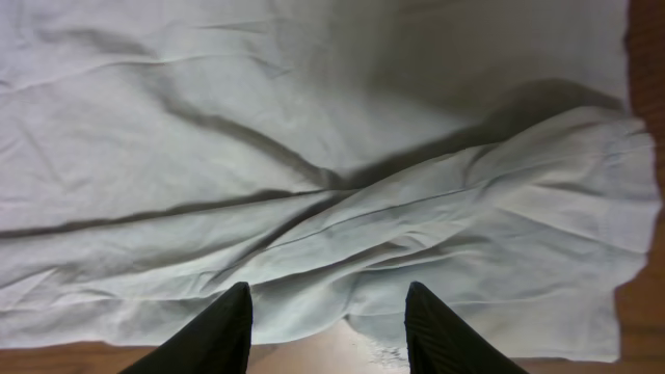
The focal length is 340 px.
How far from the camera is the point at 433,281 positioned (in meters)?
0.20

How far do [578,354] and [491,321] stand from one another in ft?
0.16

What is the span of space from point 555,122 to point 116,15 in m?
0.26

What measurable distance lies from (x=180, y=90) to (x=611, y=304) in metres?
0.28

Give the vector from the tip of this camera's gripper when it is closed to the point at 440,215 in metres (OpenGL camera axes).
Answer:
(0.062, 0.018, -0.093)

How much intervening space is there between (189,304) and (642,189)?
0.885ft

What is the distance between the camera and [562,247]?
0.18m

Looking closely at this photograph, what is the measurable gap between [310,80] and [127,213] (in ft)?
0.51

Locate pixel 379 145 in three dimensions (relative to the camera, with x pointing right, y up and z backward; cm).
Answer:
(2.8, 2.2, -19.0)

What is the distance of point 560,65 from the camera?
0.17m

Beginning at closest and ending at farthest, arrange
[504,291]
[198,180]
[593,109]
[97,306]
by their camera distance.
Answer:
1. [593,109]
2. [504,291]
3. [198,180]
4. [97,306]

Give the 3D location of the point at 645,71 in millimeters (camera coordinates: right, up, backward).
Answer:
(153, 55, -161)

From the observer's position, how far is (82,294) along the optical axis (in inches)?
9.69

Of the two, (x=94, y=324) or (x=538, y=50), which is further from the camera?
(x=94, y=324)

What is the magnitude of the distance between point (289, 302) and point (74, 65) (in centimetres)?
20.7

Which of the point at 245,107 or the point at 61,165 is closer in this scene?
the point at 245,107

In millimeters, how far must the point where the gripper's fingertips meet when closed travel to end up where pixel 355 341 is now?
138

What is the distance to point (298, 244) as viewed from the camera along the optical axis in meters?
0.20

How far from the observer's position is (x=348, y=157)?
0.20 metres

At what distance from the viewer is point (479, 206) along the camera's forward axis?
0.597 ft

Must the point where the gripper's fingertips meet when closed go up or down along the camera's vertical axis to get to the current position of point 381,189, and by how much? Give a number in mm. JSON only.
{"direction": "up", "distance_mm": 33}

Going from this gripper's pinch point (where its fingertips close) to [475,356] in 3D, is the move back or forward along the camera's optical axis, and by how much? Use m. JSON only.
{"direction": "back", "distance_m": 0.037}

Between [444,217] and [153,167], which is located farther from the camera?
[153,167]

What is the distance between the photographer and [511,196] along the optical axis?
0.18 meters

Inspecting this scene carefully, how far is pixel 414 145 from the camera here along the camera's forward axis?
187 millimetres

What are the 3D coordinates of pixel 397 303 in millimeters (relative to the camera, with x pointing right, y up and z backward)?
(40, -69, -197)

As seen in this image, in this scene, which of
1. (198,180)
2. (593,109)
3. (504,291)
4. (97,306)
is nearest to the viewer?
(593,109)
